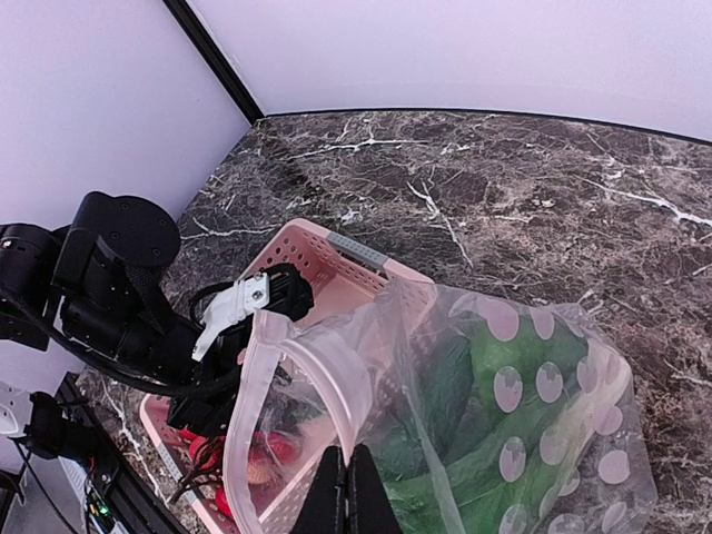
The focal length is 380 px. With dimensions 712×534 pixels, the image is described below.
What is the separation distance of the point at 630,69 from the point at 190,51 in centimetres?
82.7

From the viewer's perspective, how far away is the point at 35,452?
36.4 cm

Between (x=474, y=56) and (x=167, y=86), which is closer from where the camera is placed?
(x=474, y=56)

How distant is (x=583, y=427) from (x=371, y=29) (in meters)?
0.608

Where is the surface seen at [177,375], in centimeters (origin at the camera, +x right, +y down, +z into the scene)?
(-12.4, 7.9, 25.5)

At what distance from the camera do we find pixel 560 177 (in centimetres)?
41.9

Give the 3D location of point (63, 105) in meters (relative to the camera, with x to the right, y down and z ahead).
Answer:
(-0.513, -0.296, 0.518)

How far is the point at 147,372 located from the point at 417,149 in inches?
18.40

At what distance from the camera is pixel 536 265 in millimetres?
373

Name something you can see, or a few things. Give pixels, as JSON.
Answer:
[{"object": "pale pink zipper strip", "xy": [323, 373]}]

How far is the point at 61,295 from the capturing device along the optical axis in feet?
0.680

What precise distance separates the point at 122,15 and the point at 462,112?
67.9 cm

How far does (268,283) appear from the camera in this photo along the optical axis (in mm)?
263

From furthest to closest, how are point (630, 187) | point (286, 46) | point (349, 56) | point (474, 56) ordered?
point (286, 46) → point (349, 56) → point (474, 56) → point (630, 187)

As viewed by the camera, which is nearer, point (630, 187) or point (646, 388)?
point (646, 388)

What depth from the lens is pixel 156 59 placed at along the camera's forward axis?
2.116 feet

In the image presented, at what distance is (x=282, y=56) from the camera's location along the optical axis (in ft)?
2.217

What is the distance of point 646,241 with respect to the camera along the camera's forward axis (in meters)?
0.327
